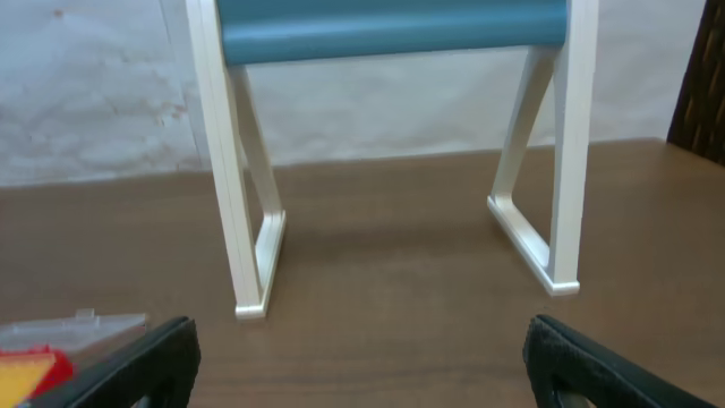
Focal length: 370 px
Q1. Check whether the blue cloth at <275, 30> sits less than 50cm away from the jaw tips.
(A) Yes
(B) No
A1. (A)

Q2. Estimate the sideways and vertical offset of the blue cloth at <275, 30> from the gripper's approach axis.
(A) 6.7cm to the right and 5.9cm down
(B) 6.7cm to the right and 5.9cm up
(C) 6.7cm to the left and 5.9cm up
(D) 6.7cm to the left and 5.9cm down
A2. (C)

